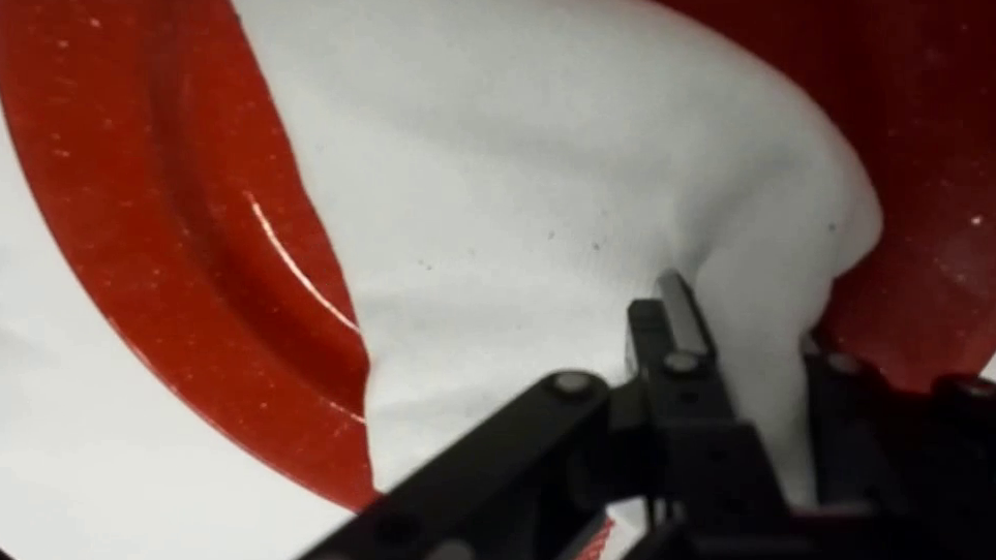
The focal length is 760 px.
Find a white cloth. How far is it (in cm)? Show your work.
Location: (553, 147)
Endpoints: (312, 198), (878, 211)
Size in pixels = sqrt((878 - 312)**2 + (211 - 198)**2) = 566 px
True size ~ 13.7 cm
Depth = focal length * true size / size in pixels = 760 * 13.7 / 566 = 18.4 cm
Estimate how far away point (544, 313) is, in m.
0.187
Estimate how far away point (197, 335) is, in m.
0.236
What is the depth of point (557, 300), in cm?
18.5
